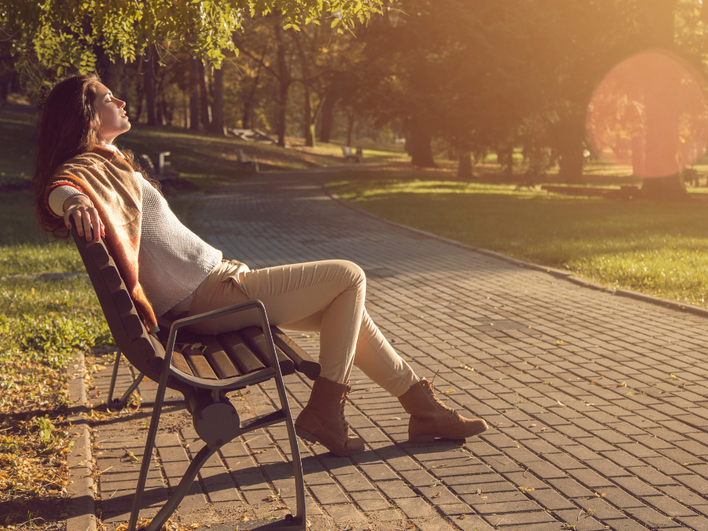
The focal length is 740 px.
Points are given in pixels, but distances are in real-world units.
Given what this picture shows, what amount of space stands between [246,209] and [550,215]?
729cm

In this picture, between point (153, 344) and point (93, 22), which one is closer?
point (153, 344)

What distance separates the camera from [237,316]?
11.8ft

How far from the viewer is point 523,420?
14.3ft

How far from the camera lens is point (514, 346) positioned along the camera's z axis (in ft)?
19.9

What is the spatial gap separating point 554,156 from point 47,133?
28.4 m

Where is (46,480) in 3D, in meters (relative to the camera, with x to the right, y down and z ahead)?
(-1.41, 0.98, 3.42)

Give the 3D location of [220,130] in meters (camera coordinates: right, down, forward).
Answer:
(-8.51, -8.61, 47.41)

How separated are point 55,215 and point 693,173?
37226mm

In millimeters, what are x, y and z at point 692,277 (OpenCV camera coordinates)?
(4091, 147, 8869)

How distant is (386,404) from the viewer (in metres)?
4.69

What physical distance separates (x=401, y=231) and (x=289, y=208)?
528 cm

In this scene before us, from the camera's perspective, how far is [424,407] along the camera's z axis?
3.95 m

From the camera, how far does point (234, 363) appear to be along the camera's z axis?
3.20 metres

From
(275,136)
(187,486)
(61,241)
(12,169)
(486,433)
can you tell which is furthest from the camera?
(275,136)

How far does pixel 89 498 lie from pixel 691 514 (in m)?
2.60

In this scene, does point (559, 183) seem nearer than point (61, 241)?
No

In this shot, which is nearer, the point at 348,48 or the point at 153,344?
the point at 153,344

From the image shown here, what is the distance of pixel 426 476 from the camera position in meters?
3.59

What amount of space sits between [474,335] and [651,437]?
2503mm

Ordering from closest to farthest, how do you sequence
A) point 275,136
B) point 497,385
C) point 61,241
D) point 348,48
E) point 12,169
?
point 497,385 → point 61,241 → point 12,169 → point 348,48 → point 275,136

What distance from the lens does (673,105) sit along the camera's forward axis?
23.3m

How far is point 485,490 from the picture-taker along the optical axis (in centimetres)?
343
